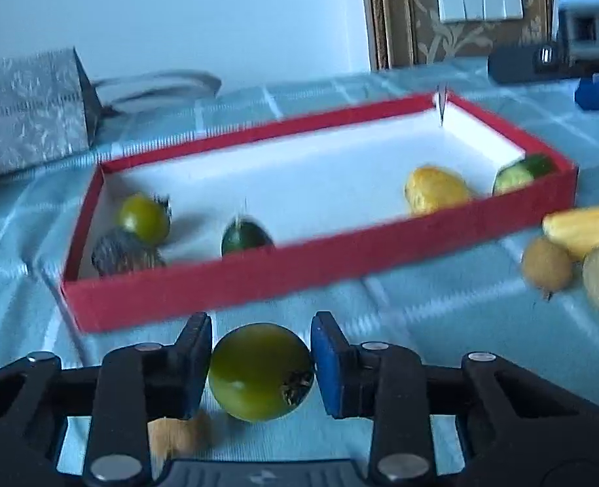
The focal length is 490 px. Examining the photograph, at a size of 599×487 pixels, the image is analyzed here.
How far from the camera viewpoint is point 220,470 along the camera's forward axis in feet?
0.21

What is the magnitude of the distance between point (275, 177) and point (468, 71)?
41.4cm

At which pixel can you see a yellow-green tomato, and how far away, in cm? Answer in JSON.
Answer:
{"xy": [144, 218], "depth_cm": 29.8}

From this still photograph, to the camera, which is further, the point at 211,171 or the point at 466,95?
the point at 466,95

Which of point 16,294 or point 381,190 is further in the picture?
point 381,190

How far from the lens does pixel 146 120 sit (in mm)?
578

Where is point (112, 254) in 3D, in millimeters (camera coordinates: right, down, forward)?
(-100, 7, 251)

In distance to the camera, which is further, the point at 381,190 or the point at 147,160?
the point at 147,160

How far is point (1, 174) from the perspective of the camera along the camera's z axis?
1.575ft

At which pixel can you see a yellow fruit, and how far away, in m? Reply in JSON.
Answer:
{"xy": [437, 188], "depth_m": 0.296}

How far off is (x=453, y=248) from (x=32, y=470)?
0.25 m

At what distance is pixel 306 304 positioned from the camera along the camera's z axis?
25.5 cm

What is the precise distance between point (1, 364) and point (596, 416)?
0.26 meters

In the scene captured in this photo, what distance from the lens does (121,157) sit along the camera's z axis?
1.263 ft

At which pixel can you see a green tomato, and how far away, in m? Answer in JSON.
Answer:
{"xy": [257, 376], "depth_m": 0.125}

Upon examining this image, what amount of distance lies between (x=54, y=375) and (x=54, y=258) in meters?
0.27

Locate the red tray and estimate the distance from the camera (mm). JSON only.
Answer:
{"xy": [319, 258], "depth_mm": 250}

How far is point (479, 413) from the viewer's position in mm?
79

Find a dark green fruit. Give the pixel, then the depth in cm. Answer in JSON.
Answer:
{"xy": [245, 234], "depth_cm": 24.7}

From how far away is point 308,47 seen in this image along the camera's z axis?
0.78m

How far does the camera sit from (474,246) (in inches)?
11.05

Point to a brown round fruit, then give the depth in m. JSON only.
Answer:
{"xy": [546, 265], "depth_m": 0.228}

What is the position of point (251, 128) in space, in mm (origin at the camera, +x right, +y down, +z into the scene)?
(-40, -97, 406)
